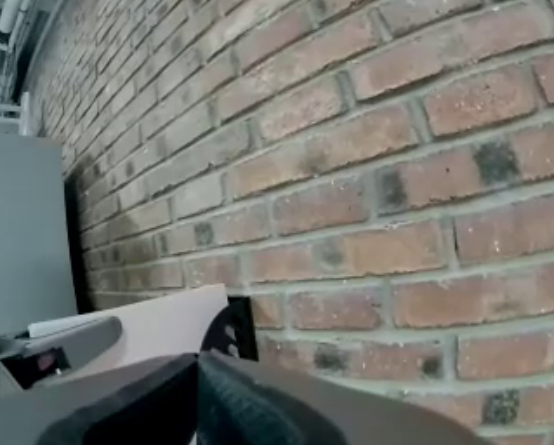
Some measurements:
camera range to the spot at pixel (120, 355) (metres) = 0.201
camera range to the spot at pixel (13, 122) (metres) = 0.773
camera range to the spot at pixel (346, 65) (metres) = 0.279
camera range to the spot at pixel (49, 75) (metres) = 0.833
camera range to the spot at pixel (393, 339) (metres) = 0.268
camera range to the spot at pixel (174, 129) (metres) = 0.413
